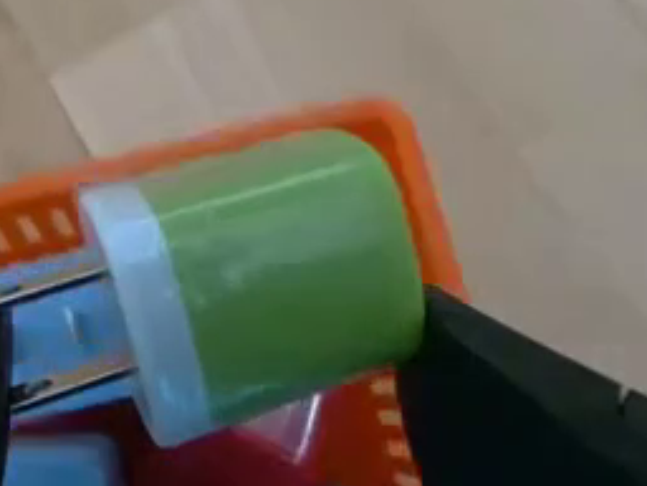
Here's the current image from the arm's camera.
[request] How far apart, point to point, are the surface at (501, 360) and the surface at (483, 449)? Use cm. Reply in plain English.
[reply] The distance from the surface at (501, 360) to the surface at (483, 449) is 0.9 cm.
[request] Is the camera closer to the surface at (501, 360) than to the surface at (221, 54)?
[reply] Yep
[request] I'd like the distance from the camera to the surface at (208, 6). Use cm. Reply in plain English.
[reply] The surface at (208, 6) has a depth from the camera of 21.7 cm.
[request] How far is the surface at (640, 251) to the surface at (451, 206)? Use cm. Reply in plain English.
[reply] The real-world distance between the surface at (640, 251) and the surface at (451, 206) is approximately 4.6 cm.
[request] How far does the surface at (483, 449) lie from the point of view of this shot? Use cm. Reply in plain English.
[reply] The camera is separated from the surface at (483, 449) by 8.8 cm.
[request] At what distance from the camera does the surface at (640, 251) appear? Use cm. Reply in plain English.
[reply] Seen from the camera, the surface at (640, 251) lies at a depth of 22.3 cm.
